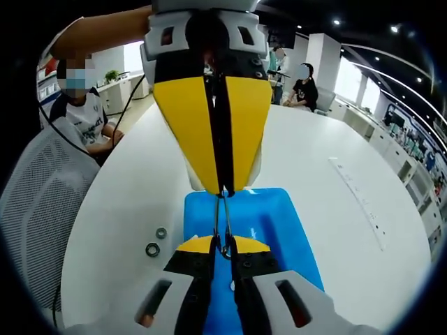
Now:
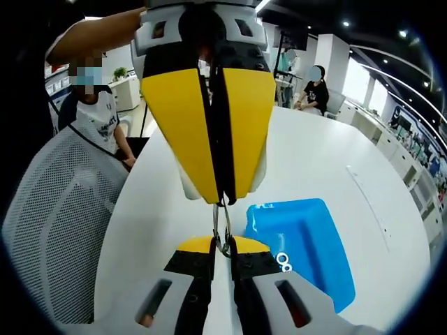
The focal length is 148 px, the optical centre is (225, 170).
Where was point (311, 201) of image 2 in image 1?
[273, 191]
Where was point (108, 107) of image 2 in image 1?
[95, 108]
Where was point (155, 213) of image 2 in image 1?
[117, 203]
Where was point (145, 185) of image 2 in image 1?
[113, 179]
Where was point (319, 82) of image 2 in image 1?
[307, 79]
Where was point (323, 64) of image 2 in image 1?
[312, 62]
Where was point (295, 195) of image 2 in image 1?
[262, 186]
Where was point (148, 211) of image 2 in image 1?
[112, 201]
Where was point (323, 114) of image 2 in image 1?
[313, 112]
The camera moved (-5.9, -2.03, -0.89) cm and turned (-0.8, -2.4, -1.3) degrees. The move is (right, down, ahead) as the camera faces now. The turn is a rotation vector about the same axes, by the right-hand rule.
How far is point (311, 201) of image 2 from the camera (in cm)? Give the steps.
In image 1: (273, 191)
Lens distortion: too large to triangulate
Depth ~ 18.2 cm
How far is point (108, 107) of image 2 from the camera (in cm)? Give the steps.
In image 1: (95, 108)
Lens distortion: too large to triangulate
Depth ~ 52.3 cm
